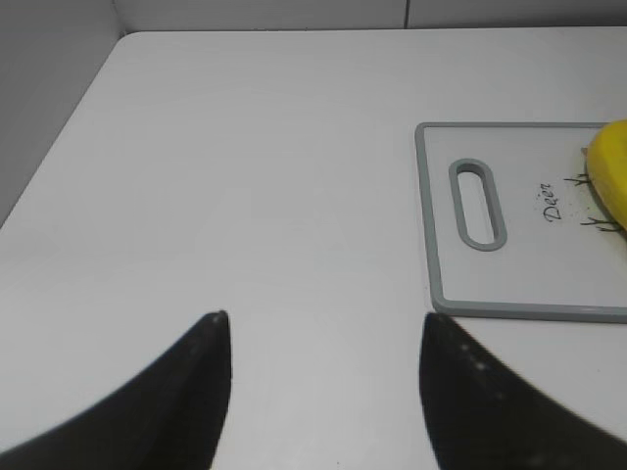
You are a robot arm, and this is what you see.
1. How much distance separates the camera from the board at (519,265)? Measure in mm. Number only.
388
2. Depth check: which is nearer the camera, the spot at pixel (193,116) or the spot at pixel (545,191)?
spot at pixel (545,191)
3. Estimate the camera's range to the spot at pixel (105,18). Measure in mm. Number only.
649
